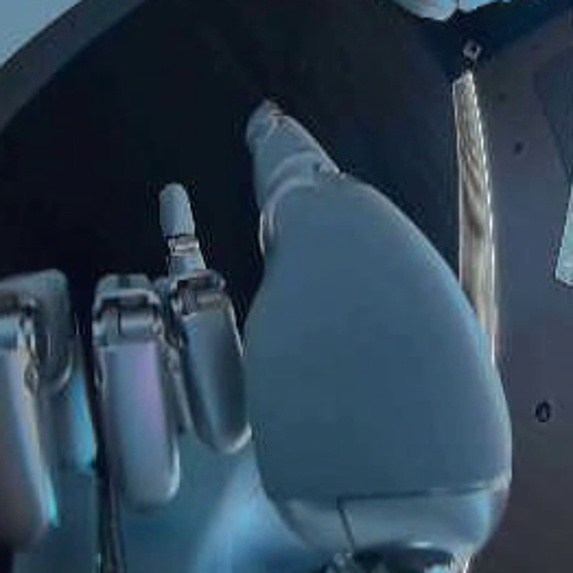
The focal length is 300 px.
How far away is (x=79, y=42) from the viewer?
0.793 ft

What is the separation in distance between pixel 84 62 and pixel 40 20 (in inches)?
5.16

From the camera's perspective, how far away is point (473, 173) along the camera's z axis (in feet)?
5.502

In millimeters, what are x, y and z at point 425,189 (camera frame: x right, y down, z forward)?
(678, -362, 1318)

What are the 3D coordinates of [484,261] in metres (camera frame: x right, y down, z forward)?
(1.080, -0.084, 1.419)

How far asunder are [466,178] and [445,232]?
562 millimetres

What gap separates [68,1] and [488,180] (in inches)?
81.32

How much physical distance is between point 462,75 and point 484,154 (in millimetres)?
918

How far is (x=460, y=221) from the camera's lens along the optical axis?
1615 millimetres

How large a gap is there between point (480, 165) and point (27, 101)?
218.3 centimetres

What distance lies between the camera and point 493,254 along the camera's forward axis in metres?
1.401

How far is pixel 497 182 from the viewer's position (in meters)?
1.529

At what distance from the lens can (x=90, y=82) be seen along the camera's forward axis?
272 millimetres

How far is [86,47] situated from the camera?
262 mm

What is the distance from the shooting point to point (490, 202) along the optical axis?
1520 mm

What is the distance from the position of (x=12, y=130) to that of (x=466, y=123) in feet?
8.191

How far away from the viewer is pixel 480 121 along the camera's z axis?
1.794 metres

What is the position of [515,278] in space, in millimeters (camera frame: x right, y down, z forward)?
(1168, -1, 1270)
